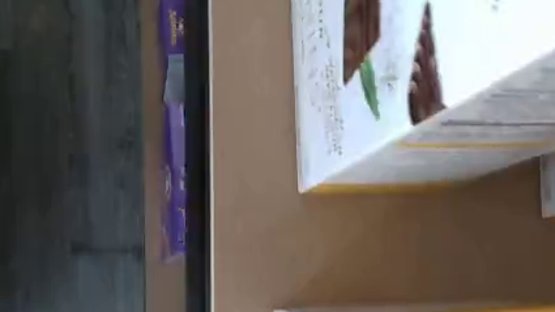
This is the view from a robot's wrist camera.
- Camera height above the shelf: 26.6 centimetres
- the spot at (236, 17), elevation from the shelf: 0.0 centimetres
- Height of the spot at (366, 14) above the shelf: 9.1 centimetres
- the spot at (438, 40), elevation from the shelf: 13.0 centimetres
